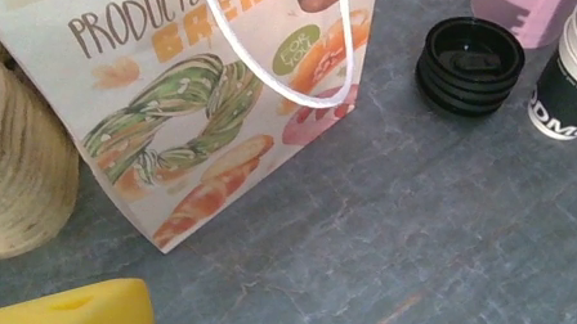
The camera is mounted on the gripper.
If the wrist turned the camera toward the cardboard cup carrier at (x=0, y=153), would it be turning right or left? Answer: left
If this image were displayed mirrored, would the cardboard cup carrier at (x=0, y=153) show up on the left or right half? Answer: right
